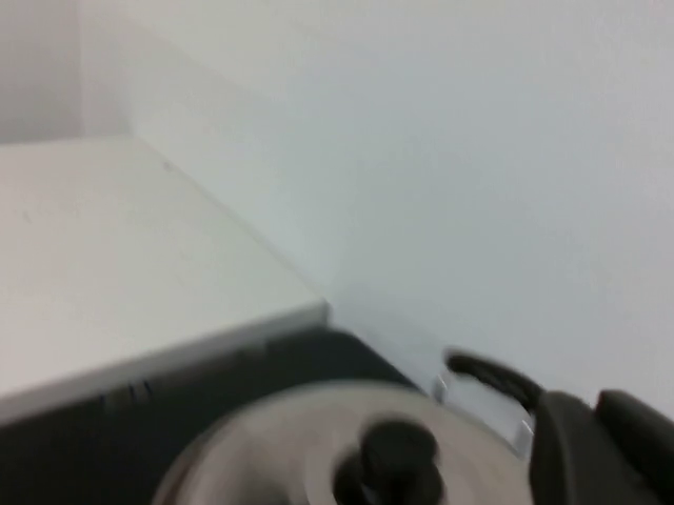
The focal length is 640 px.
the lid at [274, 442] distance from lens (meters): 0.376
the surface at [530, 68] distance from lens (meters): 0.476
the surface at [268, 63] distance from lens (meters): 0.745
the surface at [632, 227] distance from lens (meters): 0.450
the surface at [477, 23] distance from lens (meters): 0.501
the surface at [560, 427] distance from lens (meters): 0.099
